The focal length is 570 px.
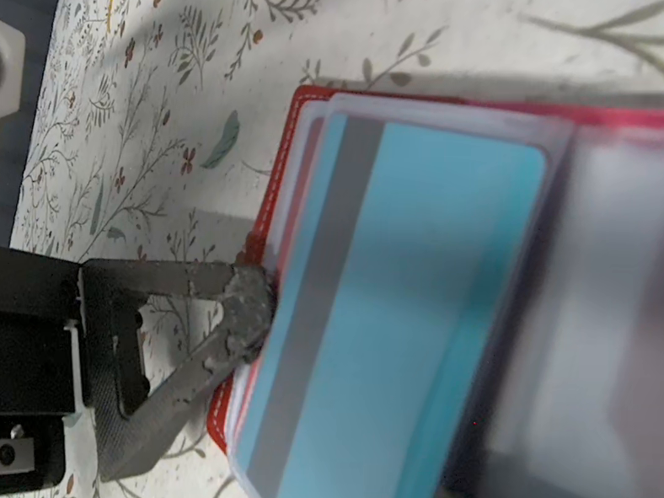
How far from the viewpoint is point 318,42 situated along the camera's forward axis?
6.84 inches

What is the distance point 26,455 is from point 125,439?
0.032 metres

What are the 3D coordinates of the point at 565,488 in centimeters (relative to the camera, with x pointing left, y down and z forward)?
(-3.2, 3.2, 9.9)

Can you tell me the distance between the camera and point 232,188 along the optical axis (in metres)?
0.199

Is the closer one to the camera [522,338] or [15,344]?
[522,338]

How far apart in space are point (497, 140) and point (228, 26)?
0.147 meters

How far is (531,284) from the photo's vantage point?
0.106 meters

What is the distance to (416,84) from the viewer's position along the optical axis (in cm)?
14.2

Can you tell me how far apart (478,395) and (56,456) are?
0.133 metres

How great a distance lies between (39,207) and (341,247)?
401mm

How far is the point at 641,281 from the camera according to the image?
96mm

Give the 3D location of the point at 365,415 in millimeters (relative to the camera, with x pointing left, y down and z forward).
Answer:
(-5, 30, 121)

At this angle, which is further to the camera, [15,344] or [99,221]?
[99,221]

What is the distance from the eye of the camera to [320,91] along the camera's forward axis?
0.168 m

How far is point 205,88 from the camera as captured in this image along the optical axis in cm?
22.9

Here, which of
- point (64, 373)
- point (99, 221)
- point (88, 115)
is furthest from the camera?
point (88, 115)

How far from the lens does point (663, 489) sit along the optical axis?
90 mm

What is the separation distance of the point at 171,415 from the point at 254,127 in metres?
0.094

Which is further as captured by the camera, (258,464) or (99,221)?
(99,221)

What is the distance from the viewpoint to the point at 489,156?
109 mm

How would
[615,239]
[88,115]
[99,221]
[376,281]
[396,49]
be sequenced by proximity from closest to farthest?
[615,239]
[376,281]
[396,49]
[99,221]
[88,115]

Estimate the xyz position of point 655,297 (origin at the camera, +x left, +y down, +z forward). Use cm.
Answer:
(-4.2, 0.5, 9.4)

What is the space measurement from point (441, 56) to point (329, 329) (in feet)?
0.207
